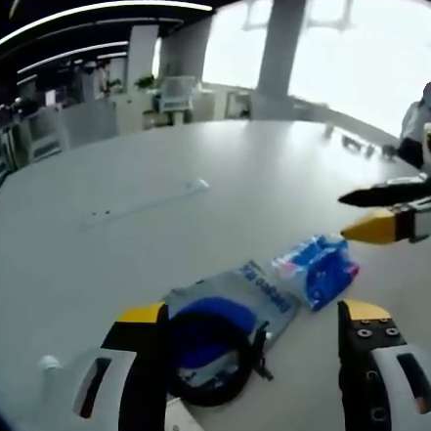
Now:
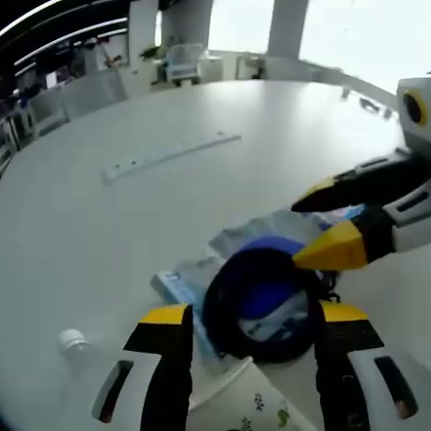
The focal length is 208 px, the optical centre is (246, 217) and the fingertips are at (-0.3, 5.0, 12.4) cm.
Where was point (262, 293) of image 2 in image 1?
[198, 348]
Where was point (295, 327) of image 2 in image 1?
[227, 378]
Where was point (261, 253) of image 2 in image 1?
[198, 315]
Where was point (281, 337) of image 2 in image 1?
[213, 385]
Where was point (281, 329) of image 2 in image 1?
[214, 379]
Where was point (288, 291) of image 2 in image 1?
[223, 348]
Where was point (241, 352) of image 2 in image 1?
[176, 393]
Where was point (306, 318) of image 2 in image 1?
[236, 370]
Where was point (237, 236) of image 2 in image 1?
[183, 296]
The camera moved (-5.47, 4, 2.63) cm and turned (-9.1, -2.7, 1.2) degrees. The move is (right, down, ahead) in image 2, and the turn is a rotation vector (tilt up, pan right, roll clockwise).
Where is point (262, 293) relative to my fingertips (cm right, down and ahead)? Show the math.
In image 1: (198, 348)
Lens distortion: too large to triangulate
Depth by eye ≈ 18.7 cm
Right of the camera ≈ 1.5 cm
Down from the camera ≈ 7.2 cm
Offset = (right, down, depth) − fingertips = (1.5, 7.2, 18.7) − (-0.3, 5.0, 12.4) = (1.8, 2.2, 6.3) cm
Between the fingers? no
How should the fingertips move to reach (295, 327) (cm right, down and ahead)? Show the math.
In image 1: (227, 378)
Lens distortion: too large to triangulate
Depth by eye ≈ 17.0 cm
Right of the camera ≈ 4.5 cm
Down from the camera ≈ 10.2 cm
Offset = (right, down, depth) − fingertips = (4.5, 10.2, 17.0) − (-0.3, 5.0, 12.4) = (4.8, 5.2, 4.6) cm
Between the fingers? no
